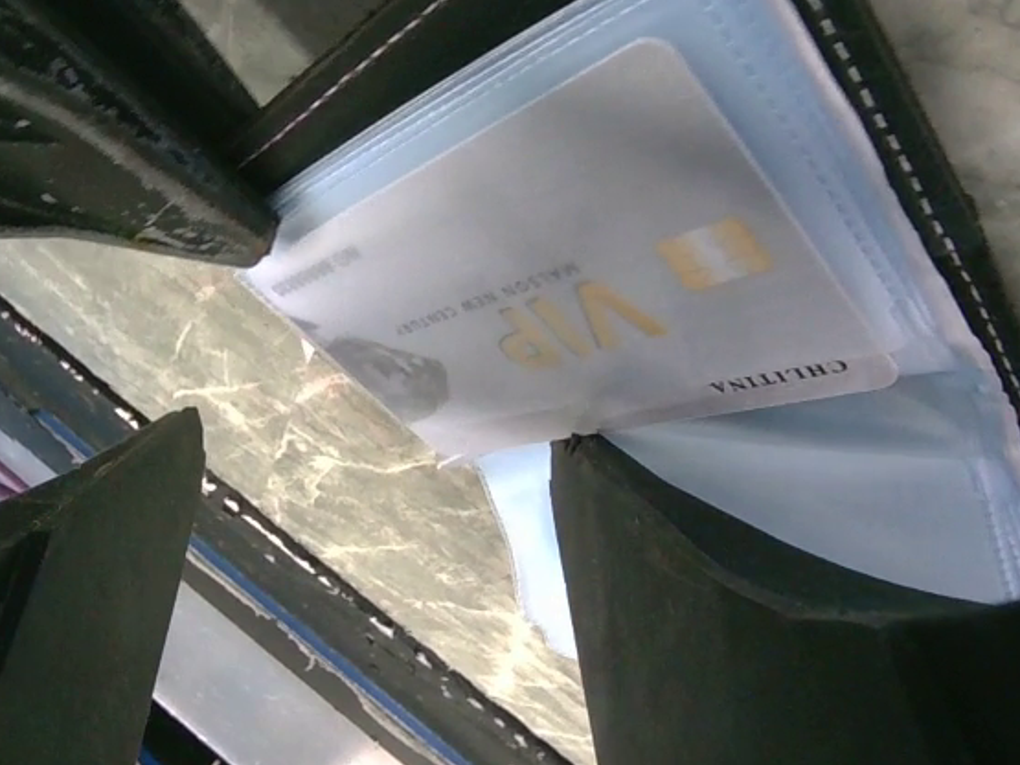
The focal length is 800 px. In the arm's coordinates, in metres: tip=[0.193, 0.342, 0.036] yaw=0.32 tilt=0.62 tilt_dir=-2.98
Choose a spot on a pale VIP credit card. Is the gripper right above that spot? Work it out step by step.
Pale VIP credit card: at (574, 285)
Spot straight below the gripper: (387, 410)
Gap right in the image ≈ 0.032 m
Gap up in the image ≈ 0.045 m
Image right, in the arm's axes = (cos(yaw), sin(yaw)) = (cos(0.32), sin(0.32)) = (0.949, 0.315)
Image up, in the arm's axes = (-sin(yaw), cos(yaw)) = (-0.315, 0.949)
Move = gap right × image right + gap up × image up = 0.032 × (0.949, 0.315) + 0.045 × (-0.315, 0.949) = (0.016, 0.053) m
Goal = tip + move = (0.193, 0.342) + (0.016, 0.053) = (0.209, 0.395) m
Length of the move = √(0.016² + 0.053²) = 0.055 m
Lined up (within 0.02 m)? 0.055 ≥ 0.02, so no
